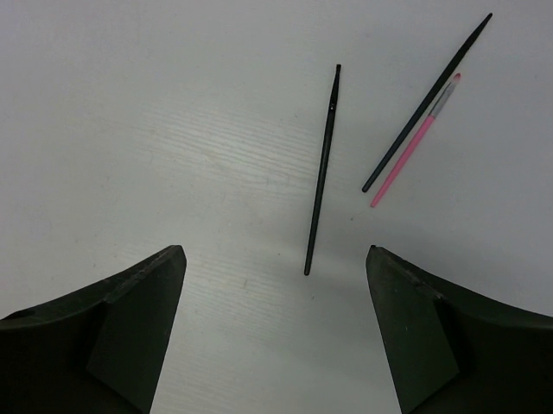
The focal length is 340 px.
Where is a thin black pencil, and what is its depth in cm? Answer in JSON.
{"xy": [461, 52], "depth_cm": 24.9}
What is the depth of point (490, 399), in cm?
6.5
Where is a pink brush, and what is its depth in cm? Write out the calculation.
Position in the image: (448, 90)
Edges: (372, 206), (459, 74)
Span in the image = sqrt((459 - 372)**2 + (206 - 74)**2) = 158 px
Real span ~ 11.7 cm
Depth = focal length * real span / span in the image = 340 * 11.7 / 158 = 25.2 cm
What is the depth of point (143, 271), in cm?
11.0
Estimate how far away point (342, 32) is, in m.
0.26
